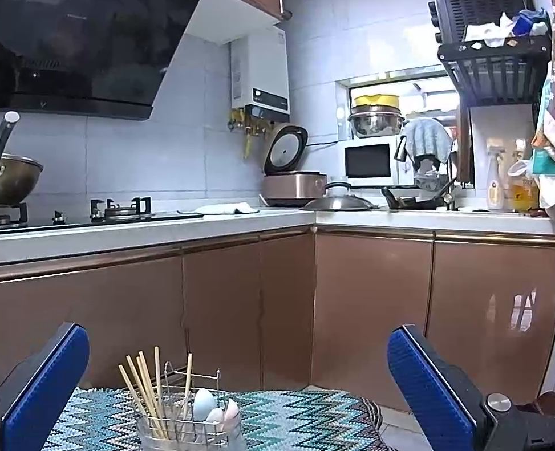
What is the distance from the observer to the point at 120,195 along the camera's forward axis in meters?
1.254

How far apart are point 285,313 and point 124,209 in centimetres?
63.1

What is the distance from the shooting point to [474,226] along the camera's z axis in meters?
0.942

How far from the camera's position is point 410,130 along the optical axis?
1.327 m

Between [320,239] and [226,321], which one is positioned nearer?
[226,321]

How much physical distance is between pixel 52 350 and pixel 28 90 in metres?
1.150

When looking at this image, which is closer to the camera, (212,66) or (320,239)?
(320,239)

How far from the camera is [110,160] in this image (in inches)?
47.94

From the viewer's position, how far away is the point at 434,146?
4.358 ft

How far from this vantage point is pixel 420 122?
4.361 feet

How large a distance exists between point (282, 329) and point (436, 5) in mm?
1284

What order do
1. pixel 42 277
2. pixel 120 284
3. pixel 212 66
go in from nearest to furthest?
pixel 42 277 → pixel 120 284 → pixel 212 66

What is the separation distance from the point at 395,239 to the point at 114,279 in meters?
0.849

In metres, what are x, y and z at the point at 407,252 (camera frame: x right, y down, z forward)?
(0.423, 0.086, 1.085)

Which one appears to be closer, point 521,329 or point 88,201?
point 521,329

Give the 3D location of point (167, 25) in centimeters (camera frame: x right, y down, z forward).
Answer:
(-36.2, -69.4, 103.3)

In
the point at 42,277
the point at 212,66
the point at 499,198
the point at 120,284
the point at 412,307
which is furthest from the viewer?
the point at 212,66

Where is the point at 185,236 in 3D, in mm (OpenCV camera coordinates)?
(-218, 26, 819)

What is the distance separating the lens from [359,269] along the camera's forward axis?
1198 mm

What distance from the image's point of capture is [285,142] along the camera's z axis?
180.0cm

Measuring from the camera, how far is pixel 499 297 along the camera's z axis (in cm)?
90.3

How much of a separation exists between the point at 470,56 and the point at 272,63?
1.117 m

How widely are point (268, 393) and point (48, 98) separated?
109.2 cm
